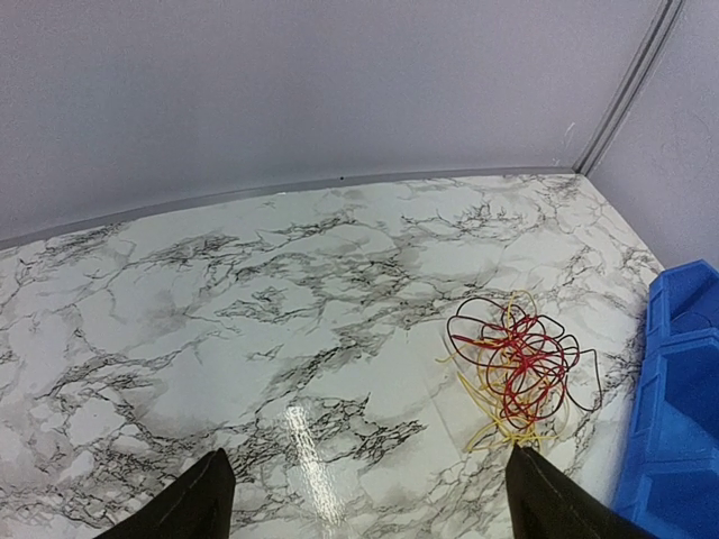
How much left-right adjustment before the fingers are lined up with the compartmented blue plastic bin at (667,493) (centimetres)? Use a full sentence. The left/right displacement of the compartmented blue plastic bin at (667,493) relative to the tool tip is 28.4 centimetres to the right.
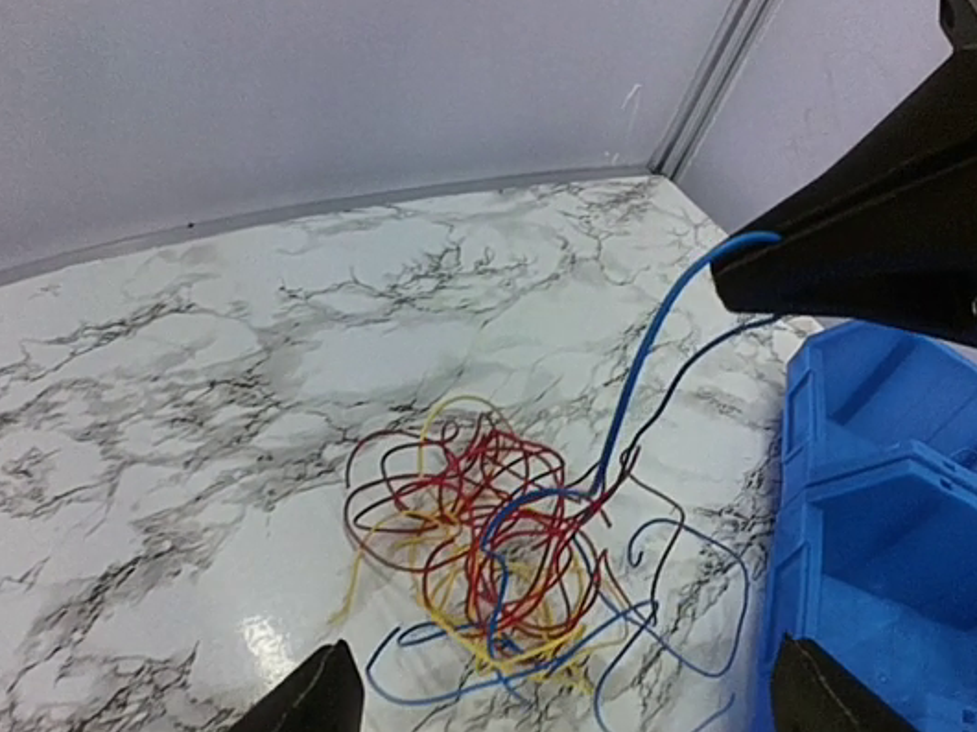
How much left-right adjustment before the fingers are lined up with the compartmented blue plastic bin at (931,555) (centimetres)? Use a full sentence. The left/right displacement of the compartmented blue plastic bin at (931,555) relative to the tool tip is 23.7 centimetres to the right.
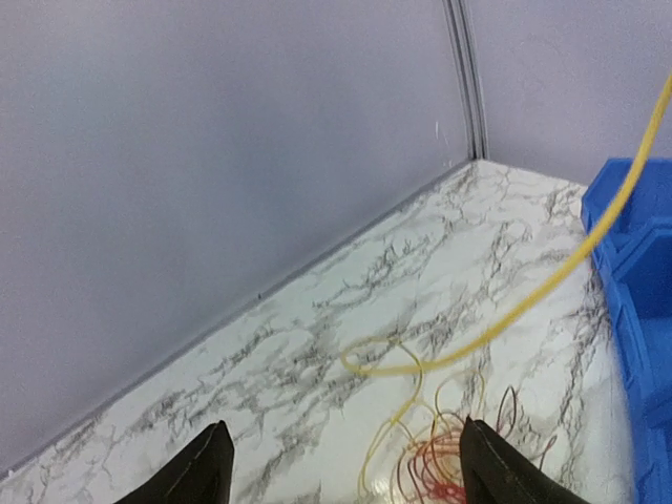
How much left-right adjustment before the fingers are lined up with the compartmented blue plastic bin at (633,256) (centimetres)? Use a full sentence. The left/right displacement of the compartmented blue plastic bin at (633,256) relative to the tool tip is 27.3 centimetres to the right.
